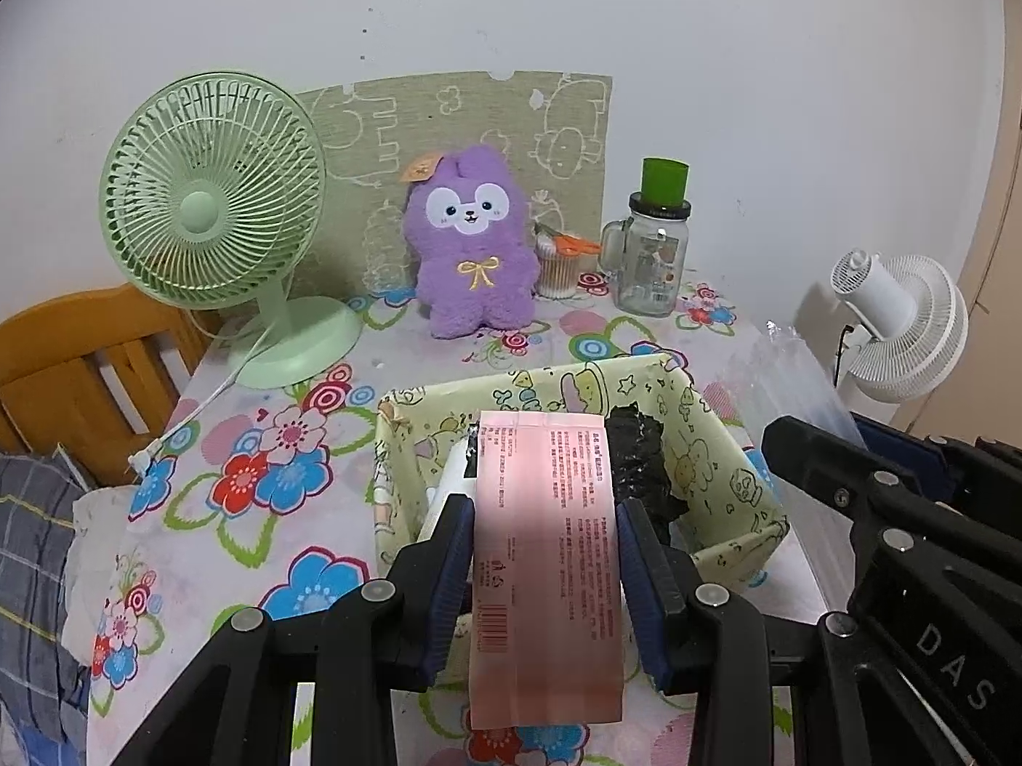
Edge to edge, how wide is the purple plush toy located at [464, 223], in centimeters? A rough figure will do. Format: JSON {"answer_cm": 12}
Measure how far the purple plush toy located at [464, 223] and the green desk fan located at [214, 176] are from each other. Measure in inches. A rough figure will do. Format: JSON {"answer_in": 10}
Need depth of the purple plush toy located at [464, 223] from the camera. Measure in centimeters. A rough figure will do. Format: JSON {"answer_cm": 44}
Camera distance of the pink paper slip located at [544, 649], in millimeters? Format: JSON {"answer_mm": 98}
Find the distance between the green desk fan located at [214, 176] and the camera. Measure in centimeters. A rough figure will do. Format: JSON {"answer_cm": 24}
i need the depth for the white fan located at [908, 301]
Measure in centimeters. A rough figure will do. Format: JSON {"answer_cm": 55}
